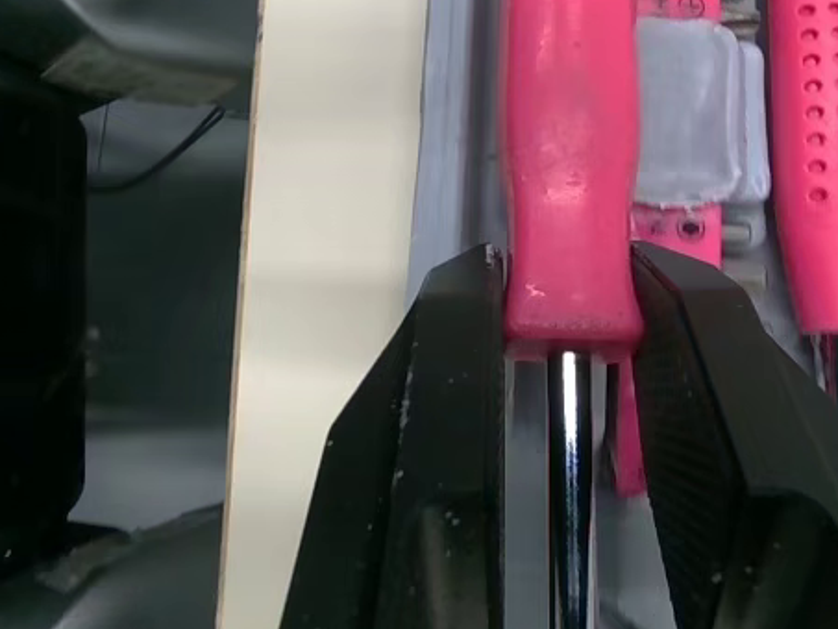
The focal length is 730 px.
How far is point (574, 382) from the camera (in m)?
0.090
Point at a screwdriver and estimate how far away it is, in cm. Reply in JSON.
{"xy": [566, 8], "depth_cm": 10.0}
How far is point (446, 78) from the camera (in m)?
0.123
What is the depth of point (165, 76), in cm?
24.0
